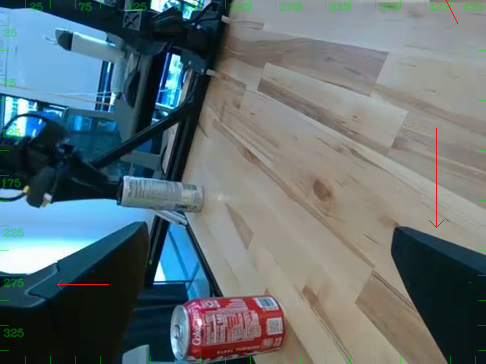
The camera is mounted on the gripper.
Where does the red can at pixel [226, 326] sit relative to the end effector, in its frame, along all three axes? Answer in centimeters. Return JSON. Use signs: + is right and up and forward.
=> {"right_cm": -3.2, "up_cm": -21.0, "forward_cm": 17.7}
